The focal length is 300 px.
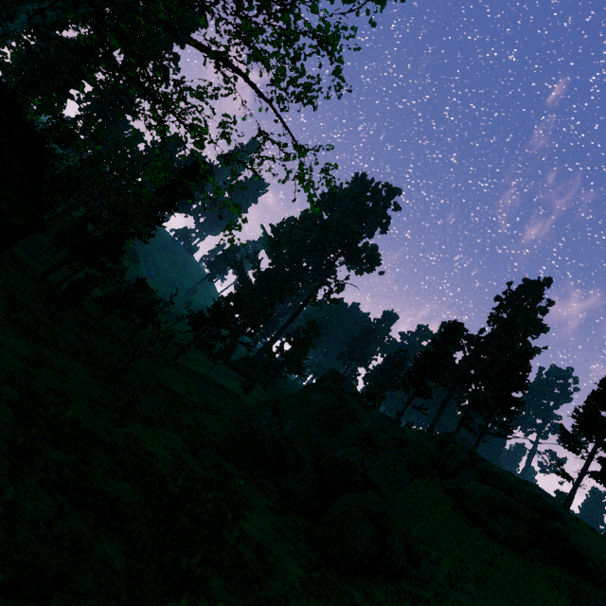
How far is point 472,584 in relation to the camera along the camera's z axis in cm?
1659

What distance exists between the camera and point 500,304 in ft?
176

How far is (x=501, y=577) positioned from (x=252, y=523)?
608 inches

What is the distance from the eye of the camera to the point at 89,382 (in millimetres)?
15664

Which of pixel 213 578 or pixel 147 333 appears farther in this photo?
pixel 147 333

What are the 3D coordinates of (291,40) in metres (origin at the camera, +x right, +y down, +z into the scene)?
(-0.34, -7.60, 8.77)

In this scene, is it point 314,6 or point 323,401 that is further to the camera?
point 323,401

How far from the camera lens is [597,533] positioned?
68.6ft

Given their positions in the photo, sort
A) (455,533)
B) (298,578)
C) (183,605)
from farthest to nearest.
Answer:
1. (455,533)
2. (298,578)
3. (183,605)

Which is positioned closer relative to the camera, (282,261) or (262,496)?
(262,496)

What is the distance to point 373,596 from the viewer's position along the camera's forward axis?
12930 mm

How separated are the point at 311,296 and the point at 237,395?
36.4 m

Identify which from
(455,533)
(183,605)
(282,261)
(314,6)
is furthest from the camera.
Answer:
(282,261)

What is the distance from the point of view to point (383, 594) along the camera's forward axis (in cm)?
1308

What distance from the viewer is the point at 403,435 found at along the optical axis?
1197 inches

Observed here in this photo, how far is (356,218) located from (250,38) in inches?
2839

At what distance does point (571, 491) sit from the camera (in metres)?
24.9

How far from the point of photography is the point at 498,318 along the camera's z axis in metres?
51.7

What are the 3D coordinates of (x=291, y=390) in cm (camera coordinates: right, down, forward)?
(-257, 1901, 6575)

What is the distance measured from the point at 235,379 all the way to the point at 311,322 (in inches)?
707

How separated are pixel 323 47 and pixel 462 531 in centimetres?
2758

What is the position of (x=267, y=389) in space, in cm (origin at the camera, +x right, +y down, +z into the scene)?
(-679, 1656, 5791)

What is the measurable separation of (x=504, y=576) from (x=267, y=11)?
99.6ft
